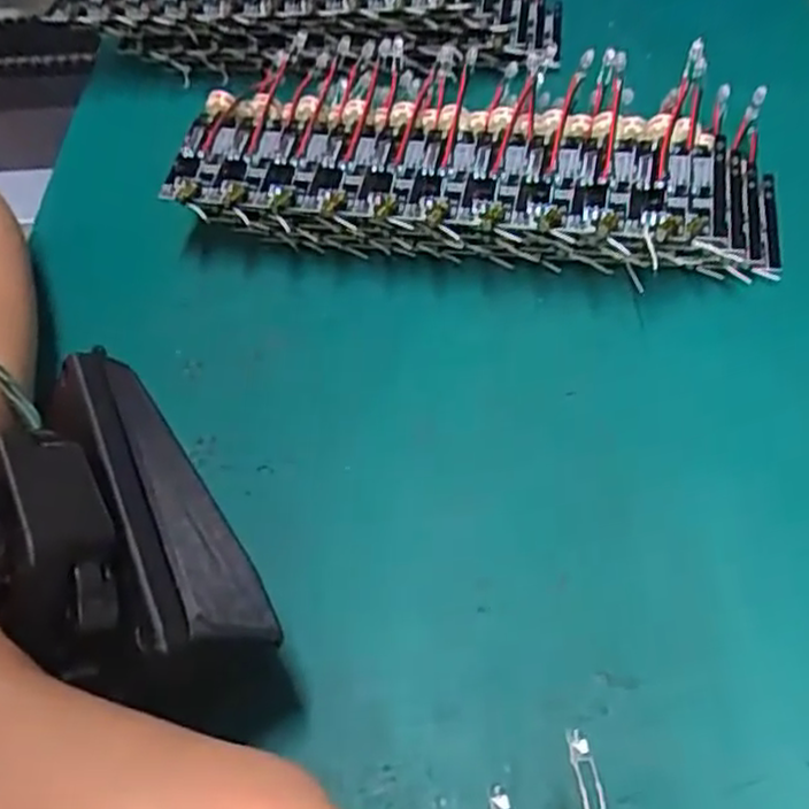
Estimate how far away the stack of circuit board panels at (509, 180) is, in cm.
26.1
